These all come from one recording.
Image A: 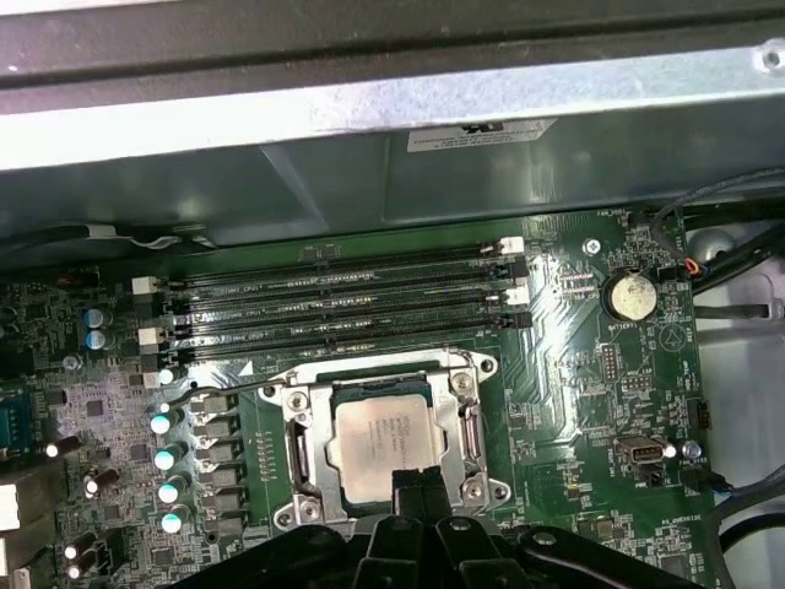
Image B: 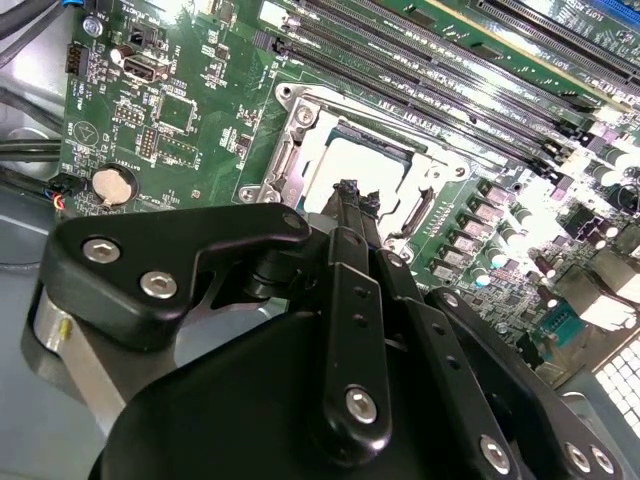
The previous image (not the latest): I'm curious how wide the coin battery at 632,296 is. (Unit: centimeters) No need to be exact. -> 2 cm
